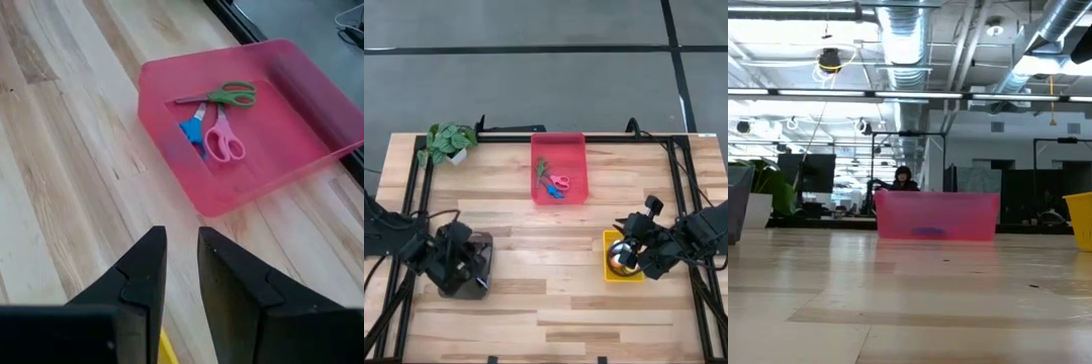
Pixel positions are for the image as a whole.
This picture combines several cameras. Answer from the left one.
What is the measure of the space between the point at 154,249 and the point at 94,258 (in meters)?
0.240

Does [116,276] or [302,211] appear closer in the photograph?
[116,276]

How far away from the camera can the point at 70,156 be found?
0.355 m

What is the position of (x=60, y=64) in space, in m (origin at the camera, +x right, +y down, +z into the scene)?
(-0.162, -0.155, 0.422)

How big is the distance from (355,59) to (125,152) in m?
2.740

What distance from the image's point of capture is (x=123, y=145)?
38.6 cm

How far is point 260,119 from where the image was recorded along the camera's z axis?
1.577 ft

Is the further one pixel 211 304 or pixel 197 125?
pixel 197 125

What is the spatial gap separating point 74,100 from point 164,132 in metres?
0.126

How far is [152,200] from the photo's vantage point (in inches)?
14.15

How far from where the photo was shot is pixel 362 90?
7.838ft

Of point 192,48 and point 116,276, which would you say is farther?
point 192,48

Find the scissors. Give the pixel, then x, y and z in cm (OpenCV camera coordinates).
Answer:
(218,123), at (4.5, -7.6, 43.6)

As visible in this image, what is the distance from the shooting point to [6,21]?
436 mm

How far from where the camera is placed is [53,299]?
27.6 cm

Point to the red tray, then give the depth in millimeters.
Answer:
(313, 91), 485 millimeters

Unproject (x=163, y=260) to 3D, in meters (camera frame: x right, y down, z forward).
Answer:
(-0.005, 0.019, 0.081)

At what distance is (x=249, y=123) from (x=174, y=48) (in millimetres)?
172

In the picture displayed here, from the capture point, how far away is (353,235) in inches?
16.67
